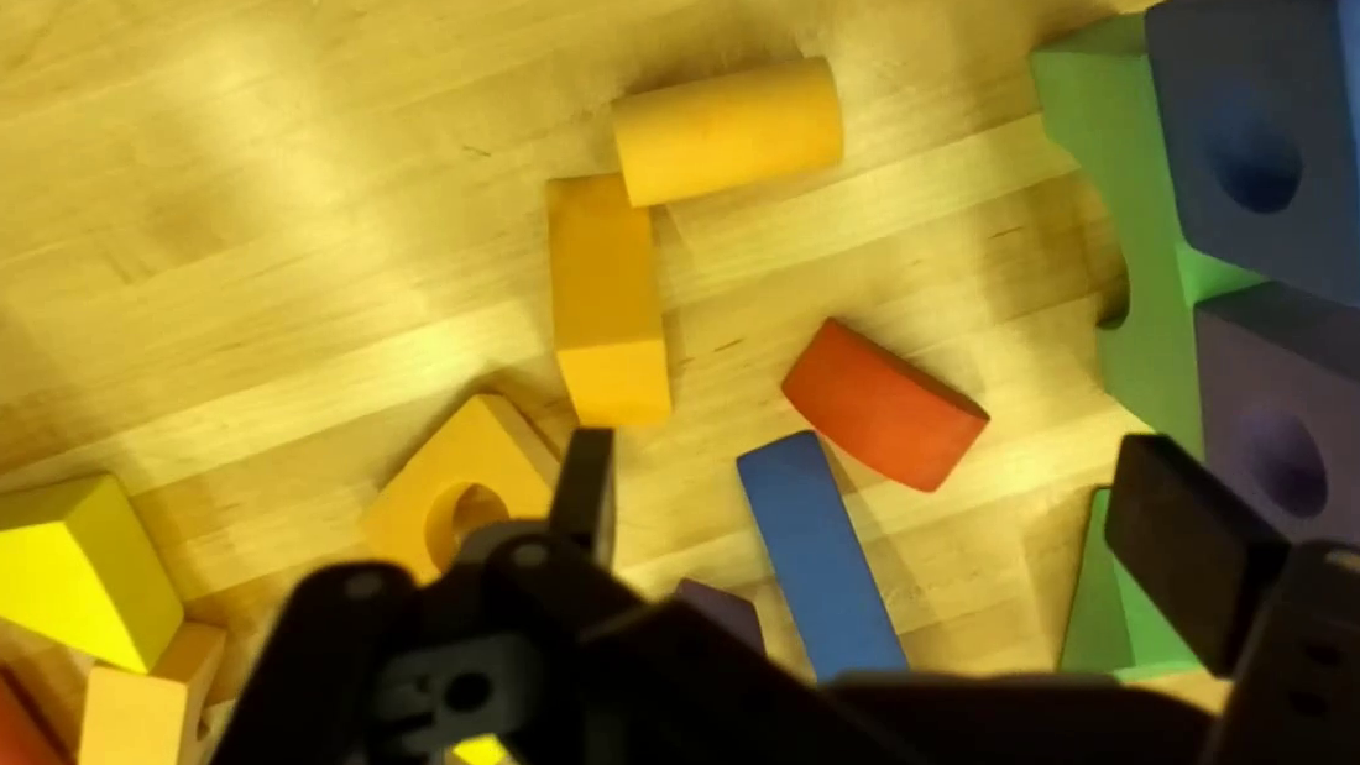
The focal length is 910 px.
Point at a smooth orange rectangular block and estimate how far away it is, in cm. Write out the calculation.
Position in the image: (602, 234)
Edge pixels: (593, 177), (618, 425)
Size in the image = √((618 − 593)² + (425 − 177)²) = 249 px
Actual size ≈ 9.6 cm
Depth = focal length × actual size / size in the image = 910 × 9.6 / 249 = 35.1 cm
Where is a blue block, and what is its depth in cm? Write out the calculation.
Position in the image: (789, 485)
Edge pixels: (778, 579), (860, 547)
Size in the image = √((860 − 778)² + (579 − 547)²) = 88 px
Actual size ≈ 3.6 cm
Depth = focal length × actual size / size in the image = 910 × 3.6 / 88 = 37.2 cm
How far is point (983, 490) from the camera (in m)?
0.40
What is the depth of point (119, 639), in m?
0.34
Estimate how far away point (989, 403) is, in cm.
38.2
